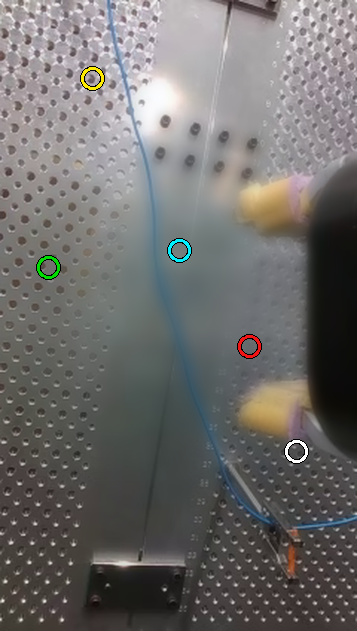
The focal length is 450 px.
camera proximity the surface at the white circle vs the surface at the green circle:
The surface at the green circle.
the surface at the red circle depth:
475 mm.
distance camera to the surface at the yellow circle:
425 mm.
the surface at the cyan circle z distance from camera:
451 mm.
